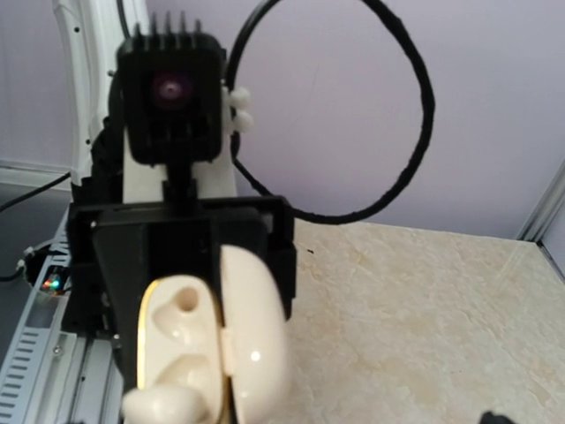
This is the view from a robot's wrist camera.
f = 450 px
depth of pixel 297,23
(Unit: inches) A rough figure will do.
23 inches, roughly.
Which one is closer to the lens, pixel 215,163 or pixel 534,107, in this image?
Pixel 215,163, by the look of it.
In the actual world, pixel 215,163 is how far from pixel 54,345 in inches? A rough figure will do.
It's about 14 inches.
